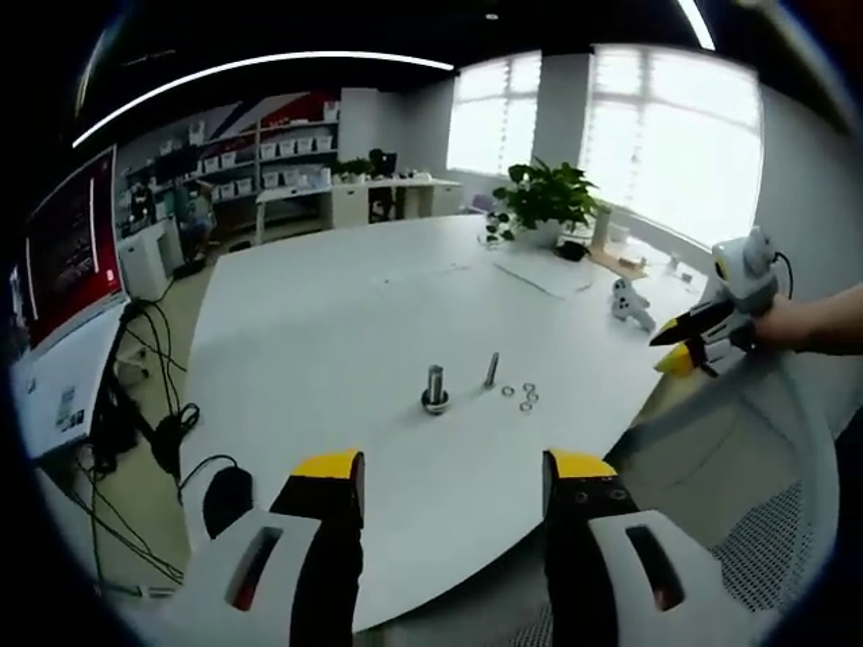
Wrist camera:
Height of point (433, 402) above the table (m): 0.018
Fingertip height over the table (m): 0.189
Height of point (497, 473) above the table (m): 0.000
